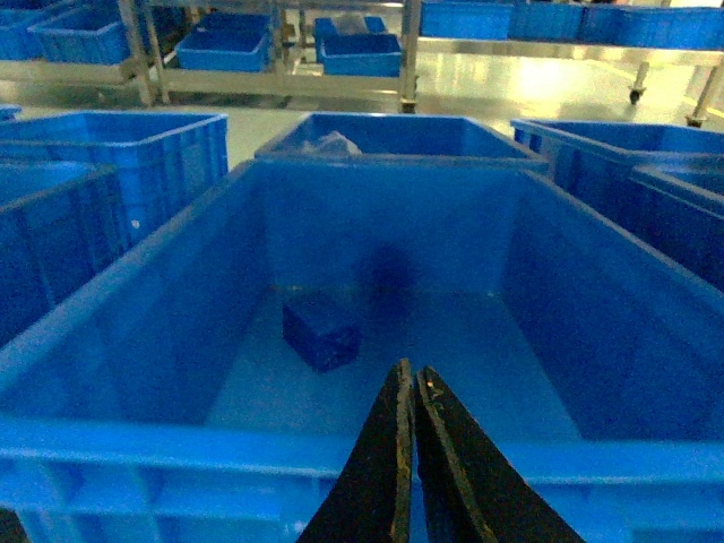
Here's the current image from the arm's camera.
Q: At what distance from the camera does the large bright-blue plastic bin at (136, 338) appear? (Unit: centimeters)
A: Its depth is about 23.7 centimeters.
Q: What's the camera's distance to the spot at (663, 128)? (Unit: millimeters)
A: Looks like 946 millimeters.
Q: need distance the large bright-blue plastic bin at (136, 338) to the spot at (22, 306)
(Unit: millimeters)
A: About 191 millimeters apart.
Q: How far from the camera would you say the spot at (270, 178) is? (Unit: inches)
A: I'd estimate 20.0 inches.
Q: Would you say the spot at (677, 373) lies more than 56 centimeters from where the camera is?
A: No.
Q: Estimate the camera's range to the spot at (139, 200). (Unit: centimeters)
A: 60.3 centimeters.
